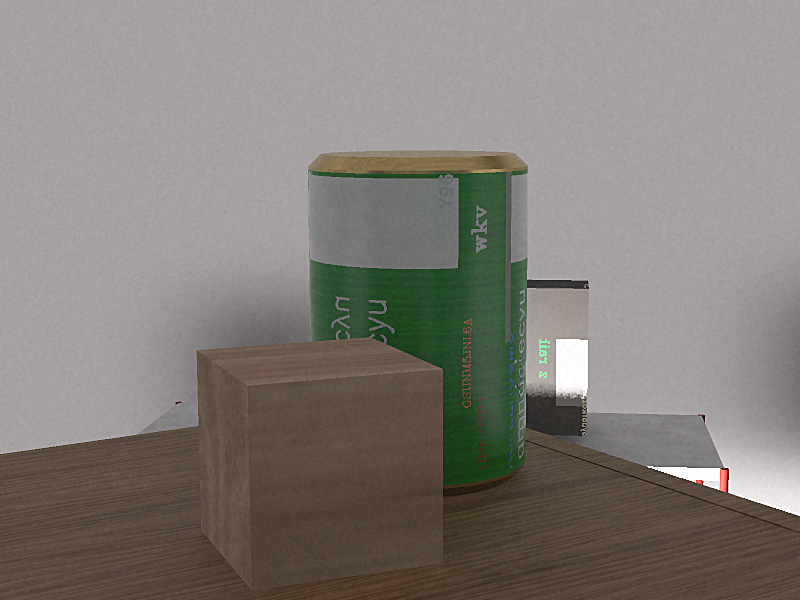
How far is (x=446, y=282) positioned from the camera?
1.368ft

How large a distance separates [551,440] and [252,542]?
0.18 metres

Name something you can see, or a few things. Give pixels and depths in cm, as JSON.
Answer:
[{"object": "block", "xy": [320, 459], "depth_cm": 35.0}]

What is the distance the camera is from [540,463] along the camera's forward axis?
0.47 m

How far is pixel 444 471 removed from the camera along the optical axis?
42.6cm

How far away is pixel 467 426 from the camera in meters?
0.43

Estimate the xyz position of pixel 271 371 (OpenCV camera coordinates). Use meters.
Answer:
(-0.035, 0.019, 0.358)

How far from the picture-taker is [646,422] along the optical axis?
1.53 metres

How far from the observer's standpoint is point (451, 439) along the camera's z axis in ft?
1.39

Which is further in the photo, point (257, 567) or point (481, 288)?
point (481, 288)

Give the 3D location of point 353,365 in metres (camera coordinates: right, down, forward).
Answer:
(-0.013, 0.018, 0.366)

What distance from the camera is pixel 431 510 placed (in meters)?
0.36

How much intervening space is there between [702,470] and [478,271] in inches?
38.22

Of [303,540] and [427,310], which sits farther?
[427,310]

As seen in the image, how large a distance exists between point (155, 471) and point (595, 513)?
15.5cm

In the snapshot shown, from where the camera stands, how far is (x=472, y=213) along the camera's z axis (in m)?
0.42

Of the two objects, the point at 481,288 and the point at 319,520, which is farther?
the point at 481,288

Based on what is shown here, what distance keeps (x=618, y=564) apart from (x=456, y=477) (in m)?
0.07
